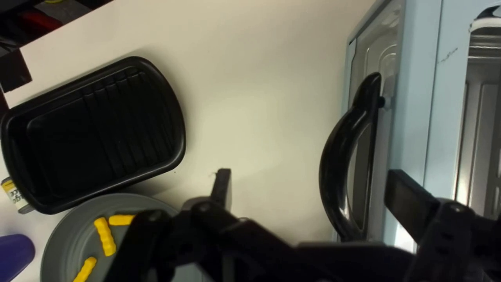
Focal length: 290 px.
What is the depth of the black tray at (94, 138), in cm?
38.0
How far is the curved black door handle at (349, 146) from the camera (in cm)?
20.1
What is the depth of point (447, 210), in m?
0.113
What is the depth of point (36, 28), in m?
0.437
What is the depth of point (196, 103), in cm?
39.2
